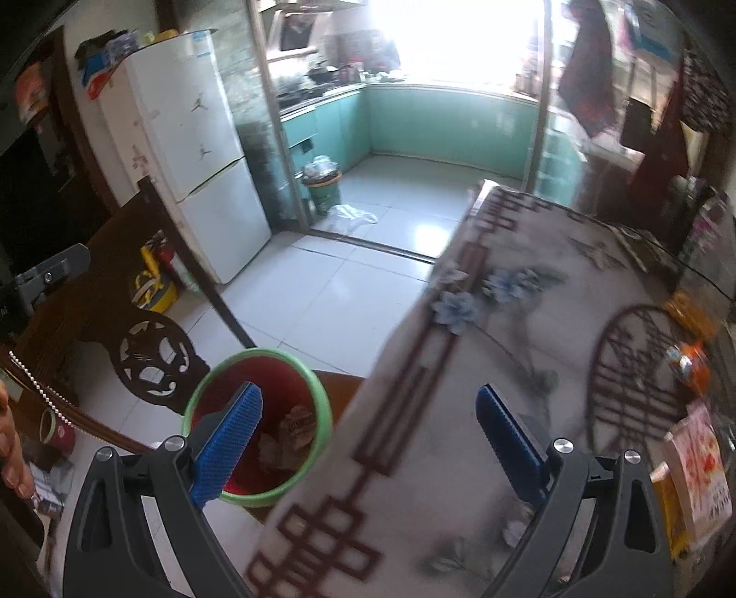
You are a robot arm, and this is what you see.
the point at 334,262 z-depth: 156 cm
the table near 528,322 z-depth: 32 cm
the point at 242,254 z-depth: 159 cm
the point at 210,174 z-depth: 117 cm
the point at 375,347 z-depth: 119 cm
the point at 140,312 z-depth: 37 cm
the point at 236,307 depth estimate: 144 cm
the table near 528,322 → the point at 175,164 length: 146 cm
